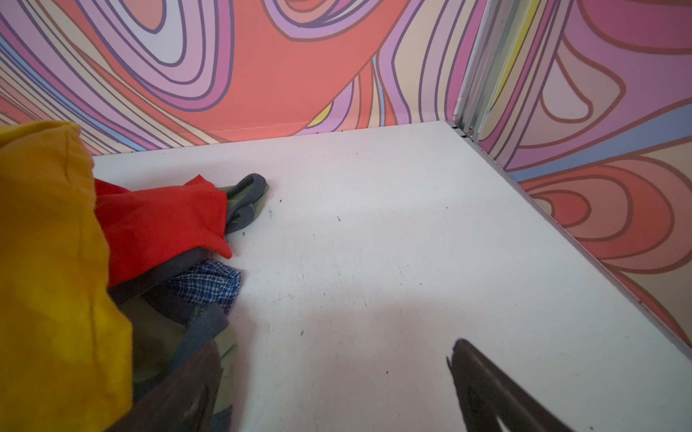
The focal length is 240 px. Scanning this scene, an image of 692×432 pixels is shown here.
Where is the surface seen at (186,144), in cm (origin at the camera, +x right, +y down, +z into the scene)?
(-24.3, -11.1, 40.6)

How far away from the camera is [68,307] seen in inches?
4.05

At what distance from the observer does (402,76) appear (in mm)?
382

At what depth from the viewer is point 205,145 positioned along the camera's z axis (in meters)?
0.369

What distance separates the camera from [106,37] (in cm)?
31.2

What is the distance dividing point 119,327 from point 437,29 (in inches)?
17.94

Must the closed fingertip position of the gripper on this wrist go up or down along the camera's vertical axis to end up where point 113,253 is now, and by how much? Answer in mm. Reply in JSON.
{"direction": "up", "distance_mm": 28}

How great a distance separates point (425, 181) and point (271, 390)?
0.247 metres

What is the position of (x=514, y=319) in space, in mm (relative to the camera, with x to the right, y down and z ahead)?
(134, 71, 177)

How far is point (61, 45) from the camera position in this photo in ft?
1.019

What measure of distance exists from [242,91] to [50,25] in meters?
0.226

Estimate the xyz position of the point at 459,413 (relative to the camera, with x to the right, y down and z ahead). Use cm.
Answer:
(7.4, 10.9, 14.1)

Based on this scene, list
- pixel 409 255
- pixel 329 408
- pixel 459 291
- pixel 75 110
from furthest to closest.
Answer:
1. pixel 75 110
2. pixel 409 255
3. pixel 459 291
4. pixel 329 408

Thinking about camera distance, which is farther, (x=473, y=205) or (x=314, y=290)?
(x=473, y=205)

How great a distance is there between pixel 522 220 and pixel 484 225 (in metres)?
0.040

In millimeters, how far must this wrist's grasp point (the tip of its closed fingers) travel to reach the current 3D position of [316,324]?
89

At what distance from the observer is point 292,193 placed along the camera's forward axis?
28.4cm

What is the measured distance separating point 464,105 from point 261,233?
390 mm

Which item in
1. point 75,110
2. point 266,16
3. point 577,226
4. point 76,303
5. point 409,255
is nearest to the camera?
point 76,303

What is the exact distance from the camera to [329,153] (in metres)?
0.343

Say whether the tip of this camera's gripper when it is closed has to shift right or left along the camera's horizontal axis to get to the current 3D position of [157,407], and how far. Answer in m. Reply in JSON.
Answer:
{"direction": "left", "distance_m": 0.045}

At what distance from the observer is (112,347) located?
112mm

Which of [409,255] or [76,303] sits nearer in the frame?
[76,303]

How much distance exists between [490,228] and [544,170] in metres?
0.159

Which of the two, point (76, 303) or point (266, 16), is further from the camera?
point (266, 16)

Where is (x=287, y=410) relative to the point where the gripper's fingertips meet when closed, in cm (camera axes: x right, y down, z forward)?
(-2.6, 5.9, 5.1)

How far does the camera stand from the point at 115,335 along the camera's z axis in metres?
0.114
